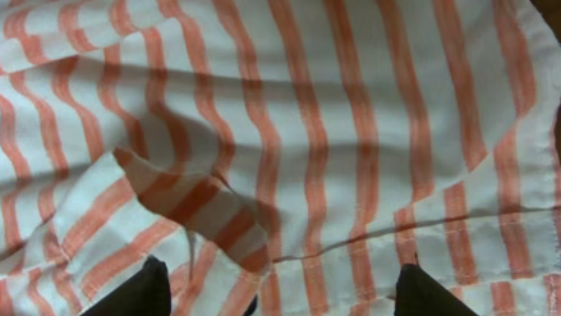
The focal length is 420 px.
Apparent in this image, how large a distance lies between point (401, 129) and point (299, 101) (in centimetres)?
4.6

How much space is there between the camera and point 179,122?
0.633 ft

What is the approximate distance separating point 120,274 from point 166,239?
3.0 cm

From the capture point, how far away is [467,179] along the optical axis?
6.86 inches

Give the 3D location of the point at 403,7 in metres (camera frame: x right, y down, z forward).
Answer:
(0.052, -0.063, 0.171)

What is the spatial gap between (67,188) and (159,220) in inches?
2.78

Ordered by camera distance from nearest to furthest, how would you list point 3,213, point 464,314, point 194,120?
point 464,314 < point 194,120 < point 3,213

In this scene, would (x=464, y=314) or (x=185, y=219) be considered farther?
(x=185, y=219)

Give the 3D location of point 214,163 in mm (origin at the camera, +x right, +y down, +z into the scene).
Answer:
(-31, 2, 192)

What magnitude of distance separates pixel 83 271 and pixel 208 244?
64mm

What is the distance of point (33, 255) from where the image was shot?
0.211 metres

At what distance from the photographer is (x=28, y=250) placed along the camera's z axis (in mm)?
212

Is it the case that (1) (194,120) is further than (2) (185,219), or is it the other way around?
(1) (194,120)

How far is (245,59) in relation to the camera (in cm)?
18.5

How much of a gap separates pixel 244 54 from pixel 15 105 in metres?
0.119

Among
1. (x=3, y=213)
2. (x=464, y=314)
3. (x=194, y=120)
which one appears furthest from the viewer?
(x=3, y=213)

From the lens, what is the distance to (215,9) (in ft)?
0.604

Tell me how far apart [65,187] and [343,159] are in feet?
0.448

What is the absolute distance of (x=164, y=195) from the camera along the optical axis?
173 millimetres

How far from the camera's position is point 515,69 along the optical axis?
0.166 meters

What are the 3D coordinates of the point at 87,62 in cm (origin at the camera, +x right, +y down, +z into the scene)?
(-9.2, -4.6, 19.6)

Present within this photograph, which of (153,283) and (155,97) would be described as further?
(155,97)

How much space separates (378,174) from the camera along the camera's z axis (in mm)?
180
